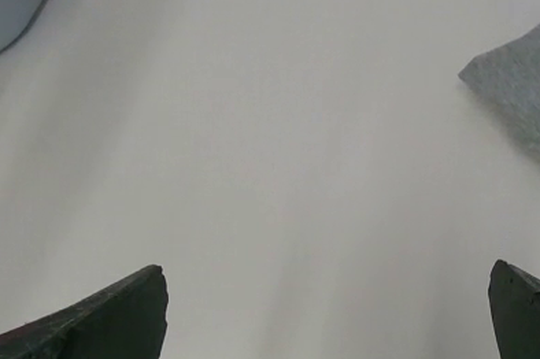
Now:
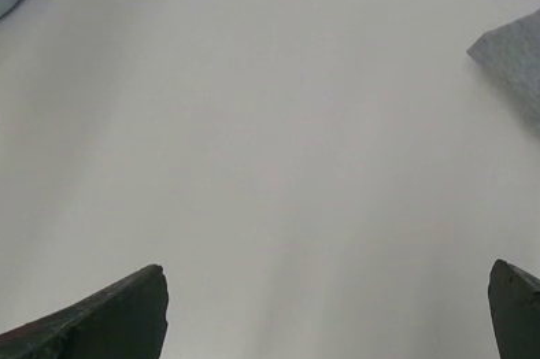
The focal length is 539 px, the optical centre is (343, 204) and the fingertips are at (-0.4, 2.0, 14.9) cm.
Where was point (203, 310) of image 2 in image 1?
[207, 324]
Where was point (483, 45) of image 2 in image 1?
[473, 69]
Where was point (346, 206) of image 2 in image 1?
[346, 221]
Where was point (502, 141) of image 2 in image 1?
[494, 161]
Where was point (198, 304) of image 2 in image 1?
[201, 317]
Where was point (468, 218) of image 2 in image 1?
[464, 234]
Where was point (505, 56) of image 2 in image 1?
[494, 79]
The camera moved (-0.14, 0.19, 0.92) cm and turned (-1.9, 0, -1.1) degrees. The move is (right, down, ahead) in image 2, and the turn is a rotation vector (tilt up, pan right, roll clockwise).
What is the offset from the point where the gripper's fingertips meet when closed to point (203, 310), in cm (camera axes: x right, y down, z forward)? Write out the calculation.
Match in image 1: (207, 324)
Lens distortion: small
Corrected for the turn = (207, 324) rotated by (1.9, 0, 1.1) degrees = (206, 303)
Shift in y = 303 - 310 = -7 px, too small to triangulate
Depth by eye ≈ 34.6 cm
Right of the camera = (x - centre x) * depth / focal length = (203 - 343) * 34.6 / 539 = -9.0 cm
Down from the camera = (y - centre y) * depth / focal length = (310 - 204) * 34.6 / 539 = 6.8 cm
From the fingertips = (right, down, depth) - fingertips = (-9.0, 6.8, 34.6) - (-0.4, 2.0, 14.9) = (-8.6, 4.8, 19.7) cm
If I closed now, would that point be between the fingertips? no
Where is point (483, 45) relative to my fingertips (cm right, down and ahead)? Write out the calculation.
Match in image 1: (473, 69)
Lens distortion: small
Corrected for the turn = (473, 69) rotated by (1.9, 0, 1.1) degrees = (477, 52)
Shift in y = 52 - 45 = 7 px, too small to triangulate
Depth by eye ≈ 34.4 cm
Right of the camera = (x - centre x) * depth / focal length = (483 - 343) * 34.4 / 539 = 8.9 cm
Down from the camera = (y - centre y) * depth / focal length = (45 - 204) * 34.4 / 539 = -10.1 cm
From the fingertips = (right, down, depth) - fingertips = (8.9, -10.1, 34.4) - (-0.4, 2.0, 14.9) = (9.3, -12.1, 19.5) cm
If I closed now, would that point be between the fingertips? no
